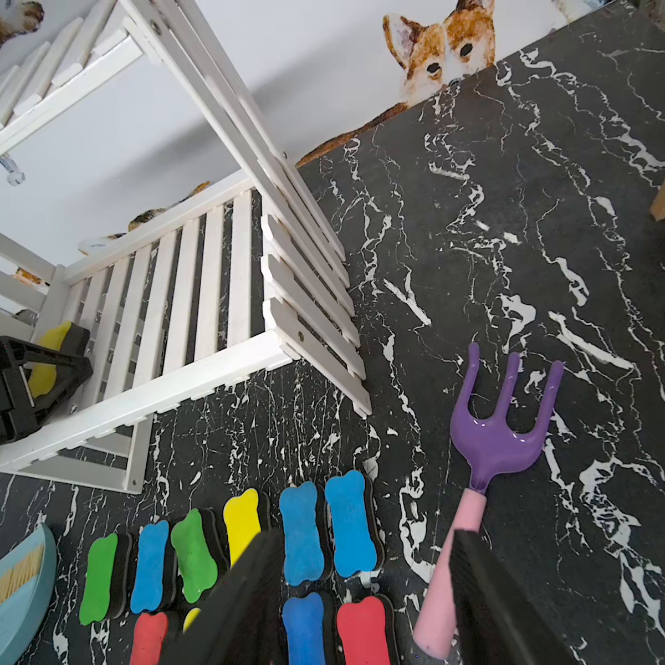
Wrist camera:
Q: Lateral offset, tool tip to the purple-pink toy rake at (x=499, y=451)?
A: Right 0.101 metres
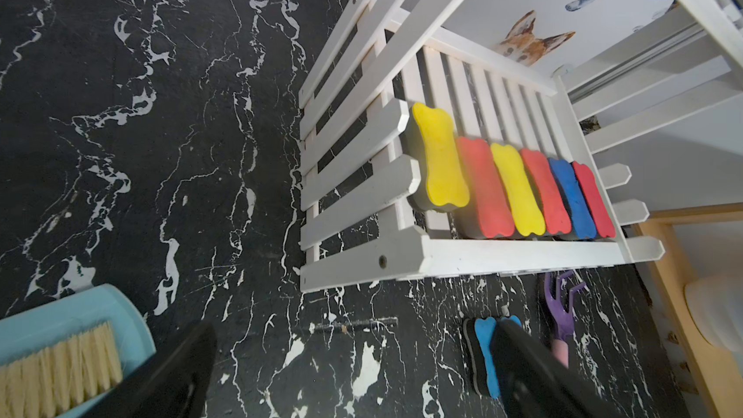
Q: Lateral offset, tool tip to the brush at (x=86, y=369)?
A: Left 0.168 metres
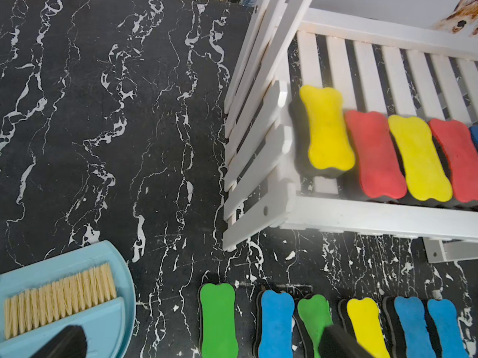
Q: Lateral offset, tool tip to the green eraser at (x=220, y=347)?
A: Right 0.017 metres
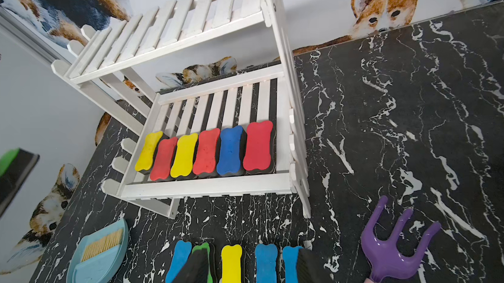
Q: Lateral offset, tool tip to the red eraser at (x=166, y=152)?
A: Left 0.142 metres
